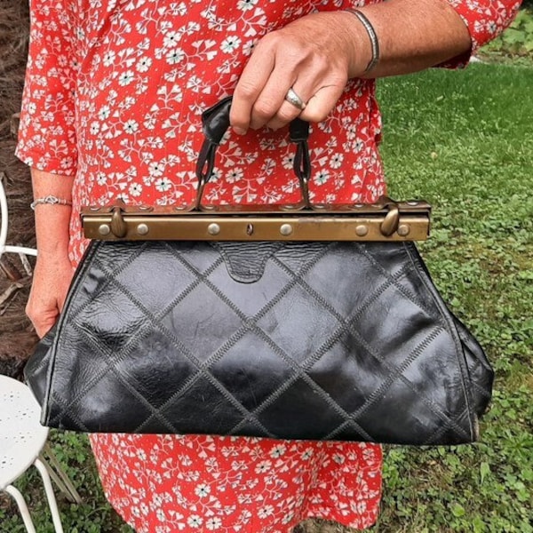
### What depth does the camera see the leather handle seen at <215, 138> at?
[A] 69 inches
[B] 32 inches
B

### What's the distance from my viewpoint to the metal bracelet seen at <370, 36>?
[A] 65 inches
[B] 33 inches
B

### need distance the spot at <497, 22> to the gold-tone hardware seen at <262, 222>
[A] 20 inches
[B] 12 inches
B

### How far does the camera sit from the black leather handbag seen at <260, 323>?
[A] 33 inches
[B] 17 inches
A

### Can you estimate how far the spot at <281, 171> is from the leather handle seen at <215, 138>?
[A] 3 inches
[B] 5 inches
B

